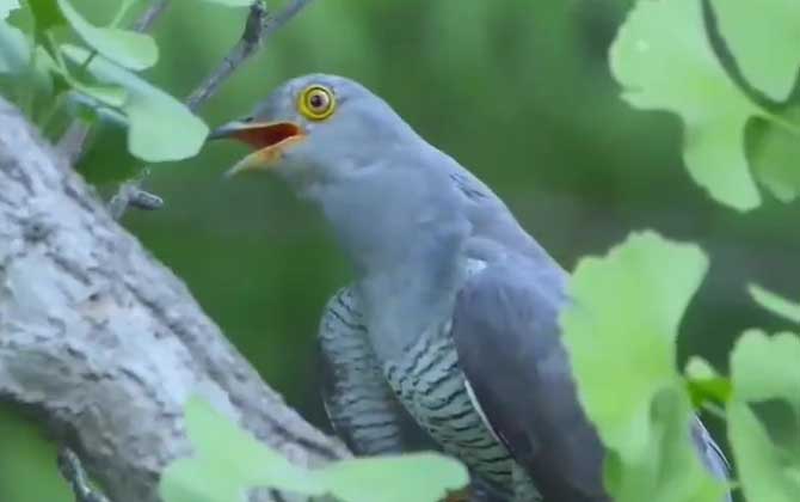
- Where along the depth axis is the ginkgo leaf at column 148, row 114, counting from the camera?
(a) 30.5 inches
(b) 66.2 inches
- (a)
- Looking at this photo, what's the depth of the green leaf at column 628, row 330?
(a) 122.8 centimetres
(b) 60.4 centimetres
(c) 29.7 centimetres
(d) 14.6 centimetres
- (b)
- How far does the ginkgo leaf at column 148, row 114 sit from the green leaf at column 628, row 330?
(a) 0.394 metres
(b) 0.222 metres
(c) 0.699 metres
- (b)
